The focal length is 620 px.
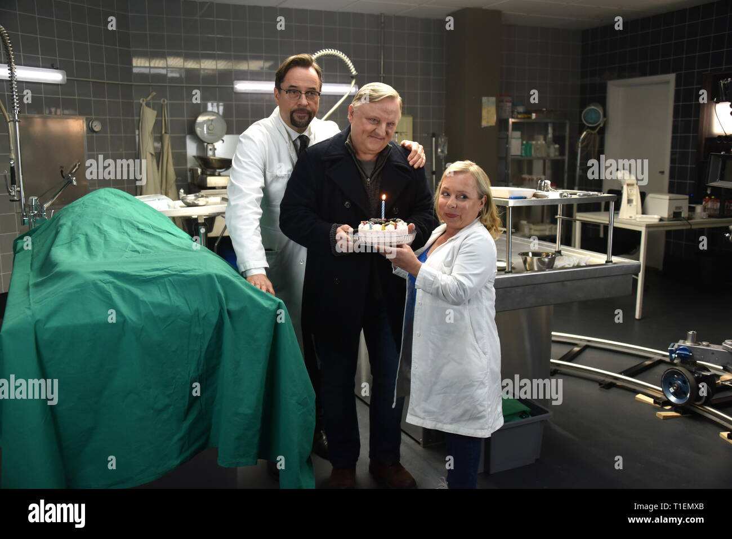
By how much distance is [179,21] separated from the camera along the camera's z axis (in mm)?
5746

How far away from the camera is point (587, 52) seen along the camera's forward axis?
7.36m

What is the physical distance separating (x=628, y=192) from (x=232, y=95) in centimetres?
373

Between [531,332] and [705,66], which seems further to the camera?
[705,66]

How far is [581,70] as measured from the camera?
24.4 ft

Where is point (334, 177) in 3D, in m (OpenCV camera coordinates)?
(-0.10, -0.31, 2.06)

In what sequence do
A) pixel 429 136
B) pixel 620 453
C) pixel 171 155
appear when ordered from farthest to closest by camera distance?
pixel 429 136, pixel 171 155, pixel 620 453

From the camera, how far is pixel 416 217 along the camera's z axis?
2172 mm

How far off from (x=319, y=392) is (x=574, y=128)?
241 inches

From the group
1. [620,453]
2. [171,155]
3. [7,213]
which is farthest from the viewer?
[171,155]

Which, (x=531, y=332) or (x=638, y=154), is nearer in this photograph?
(x=531, y=332)

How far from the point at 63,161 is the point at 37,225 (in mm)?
2273

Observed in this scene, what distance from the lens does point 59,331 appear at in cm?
142

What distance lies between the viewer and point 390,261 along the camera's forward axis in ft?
6.98

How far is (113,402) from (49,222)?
56.4 inches

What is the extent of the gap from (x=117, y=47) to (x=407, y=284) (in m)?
4.53

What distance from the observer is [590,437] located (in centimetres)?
280

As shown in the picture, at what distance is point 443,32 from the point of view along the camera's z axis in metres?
6.83

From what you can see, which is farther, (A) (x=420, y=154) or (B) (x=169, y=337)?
(A) (x=420, y=154)

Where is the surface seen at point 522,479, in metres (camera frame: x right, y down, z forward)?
(0.62, 0.83, 2.44)

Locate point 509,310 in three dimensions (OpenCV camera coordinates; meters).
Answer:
(0.59, 0.17, 2.55)

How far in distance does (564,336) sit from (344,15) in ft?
13.4

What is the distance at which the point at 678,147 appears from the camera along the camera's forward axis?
6309mm
